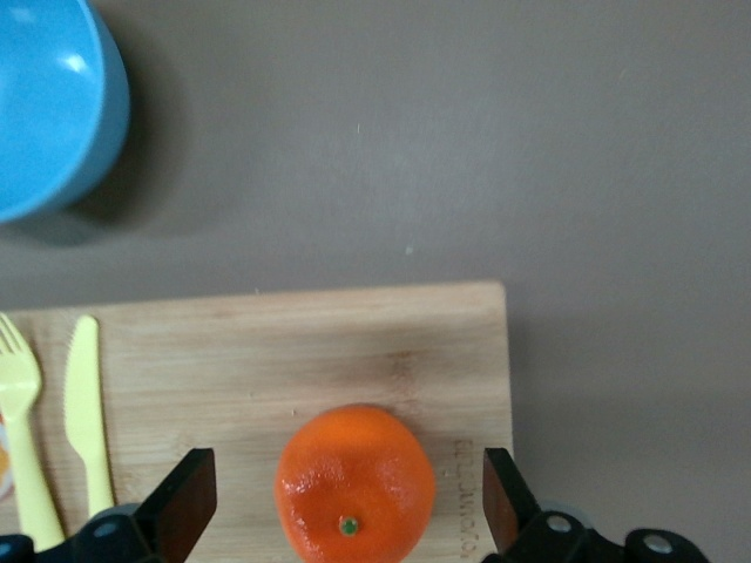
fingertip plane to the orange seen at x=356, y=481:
1.2 in
